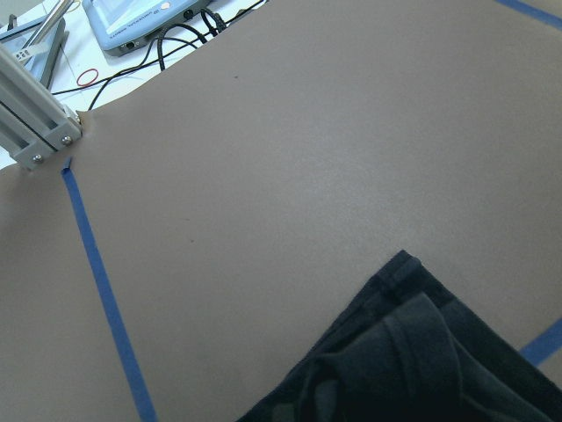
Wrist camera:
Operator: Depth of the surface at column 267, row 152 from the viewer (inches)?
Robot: Roughly 13.0 in from the viewpoint.
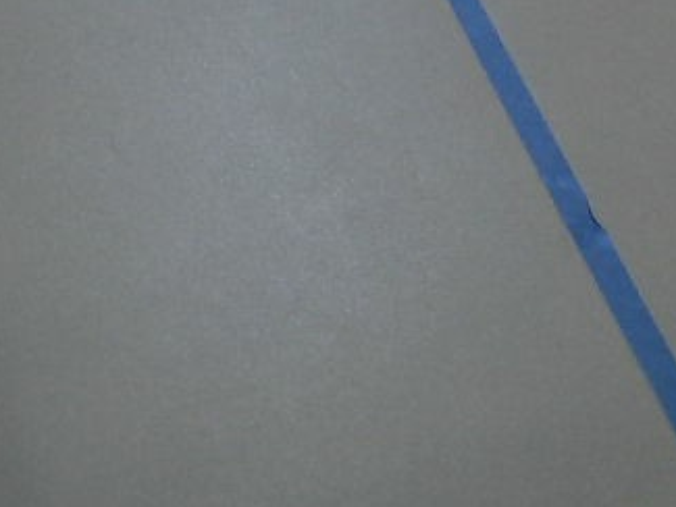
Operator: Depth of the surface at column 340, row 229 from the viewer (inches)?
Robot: Roughly 11.6 in from the viewpoint.
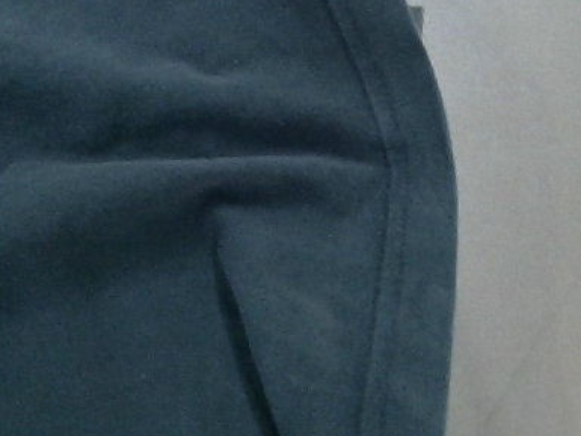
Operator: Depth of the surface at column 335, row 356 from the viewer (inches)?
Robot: Roughly 8.1 in from the viewpoint.
